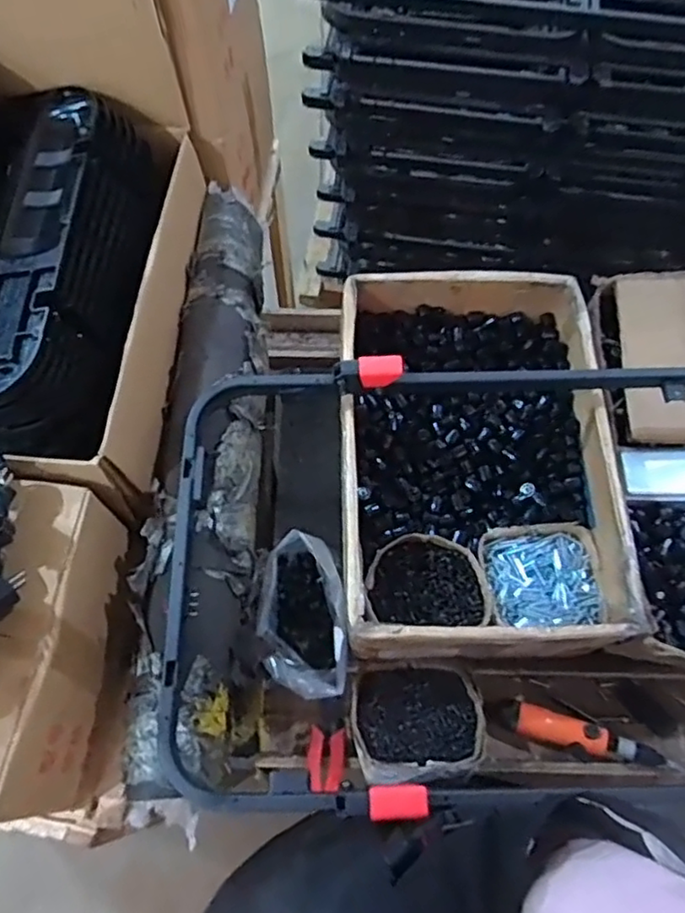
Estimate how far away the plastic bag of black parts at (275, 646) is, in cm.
86.7
